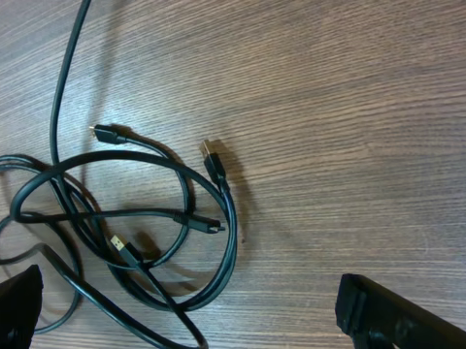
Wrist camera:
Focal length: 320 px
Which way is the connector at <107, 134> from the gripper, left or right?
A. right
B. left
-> B
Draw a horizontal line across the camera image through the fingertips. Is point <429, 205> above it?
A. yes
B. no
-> A
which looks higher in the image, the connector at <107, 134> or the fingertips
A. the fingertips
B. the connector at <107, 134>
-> B
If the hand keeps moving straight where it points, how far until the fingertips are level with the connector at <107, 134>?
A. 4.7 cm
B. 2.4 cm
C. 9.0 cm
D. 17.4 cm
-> D
